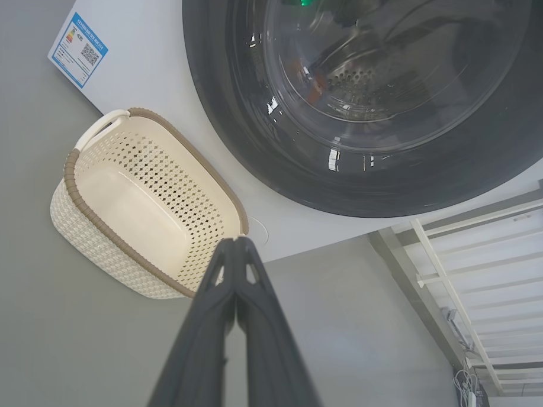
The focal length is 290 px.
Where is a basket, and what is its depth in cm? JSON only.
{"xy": [147, 208], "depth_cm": 53.3}
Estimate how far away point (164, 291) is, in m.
0.40
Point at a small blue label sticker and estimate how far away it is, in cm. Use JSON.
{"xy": [81, 49], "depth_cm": 43.3}
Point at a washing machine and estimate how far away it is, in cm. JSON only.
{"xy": [378, 106], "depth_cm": 38.0}
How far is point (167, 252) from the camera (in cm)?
53.2
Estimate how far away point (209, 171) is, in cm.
51.0
